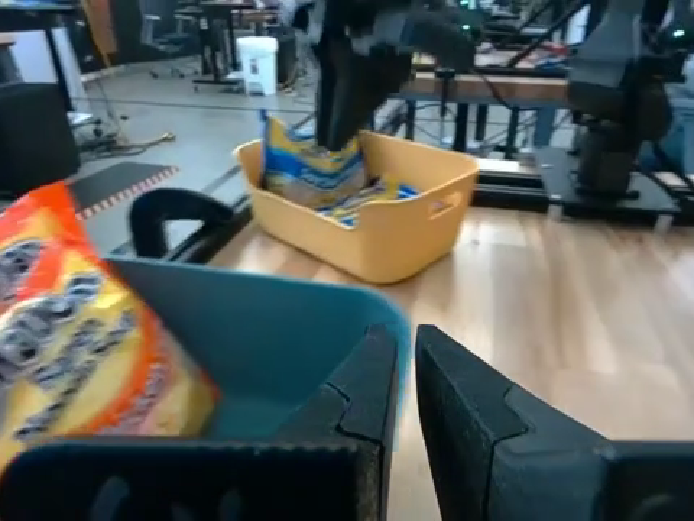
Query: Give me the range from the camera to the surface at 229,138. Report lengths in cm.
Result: The surface at 229,138 sits about 411.1 cm away.
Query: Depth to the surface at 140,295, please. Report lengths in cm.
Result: Roughly 24.7 cm.
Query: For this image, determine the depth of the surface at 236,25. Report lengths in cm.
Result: Approximately 575.8 cm.
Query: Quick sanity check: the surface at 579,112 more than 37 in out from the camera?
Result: no
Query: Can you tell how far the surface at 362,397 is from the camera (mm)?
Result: About 69 mm from the camera.
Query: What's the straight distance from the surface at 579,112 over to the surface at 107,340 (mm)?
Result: Estimated: 474 mm.
